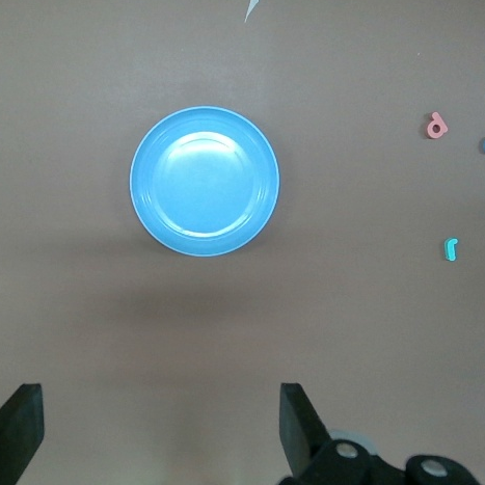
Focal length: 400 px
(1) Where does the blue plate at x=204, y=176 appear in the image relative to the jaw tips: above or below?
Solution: Above.
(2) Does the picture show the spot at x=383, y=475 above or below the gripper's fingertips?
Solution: Below.
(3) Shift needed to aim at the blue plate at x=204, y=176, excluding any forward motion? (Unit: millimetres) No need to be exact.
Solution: Right 31 millimetres, up 115 millimetres.
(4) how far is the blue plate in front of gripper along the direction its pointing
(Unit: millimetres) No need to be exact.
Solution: 393 millimetres.
